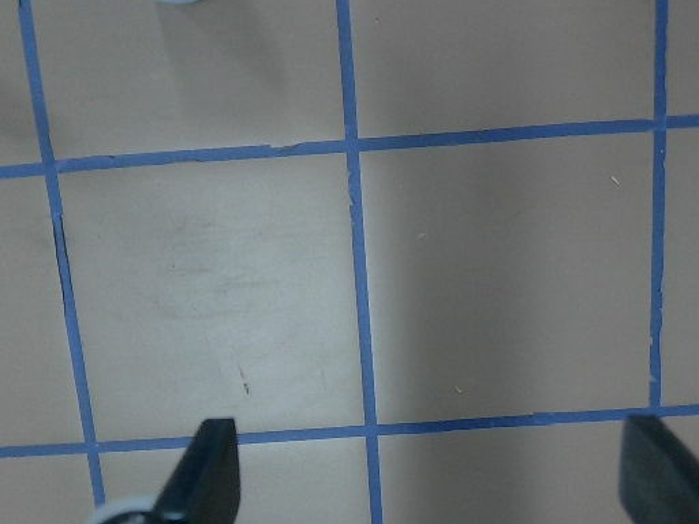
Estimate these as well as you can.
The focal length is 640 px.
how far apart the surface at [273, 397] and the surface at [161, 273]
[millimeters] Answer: The real-world distance between the surface at [273, 397] and the surface at [161, 273] is approximately 137 mm.
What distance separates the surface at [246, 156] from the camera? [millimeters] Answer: Looking through the camera, the surface at [246, 156] is about 506 mm away.
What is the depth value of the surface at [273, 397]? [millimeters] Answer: From the viewpoint of this photo, the surface at [273, 397] is 537 mm away.
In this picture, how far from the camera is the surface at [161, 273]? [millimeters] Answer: The picture puts the surface at [161, 273] at a depth of 525 mm.
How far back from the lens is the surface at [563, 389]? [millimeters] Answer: The camera sees the surface at [563, 389] at a depth of 524 mm.
